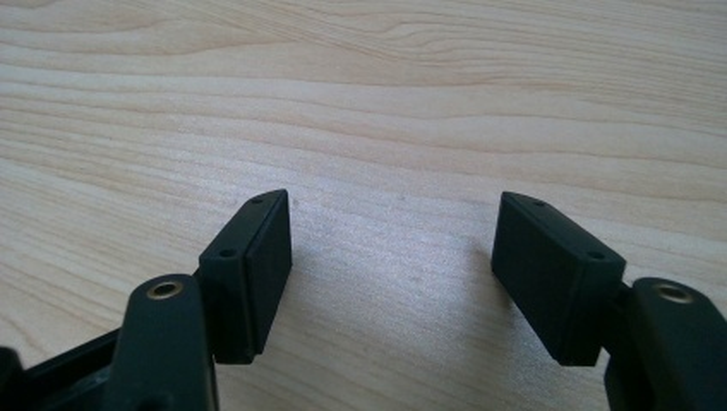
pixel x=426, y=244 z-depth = 4.3 inches
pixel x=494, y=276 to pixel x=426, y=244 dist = 0.8 inches
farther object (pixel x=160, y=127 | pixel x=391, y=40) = pixel x=391, y=40
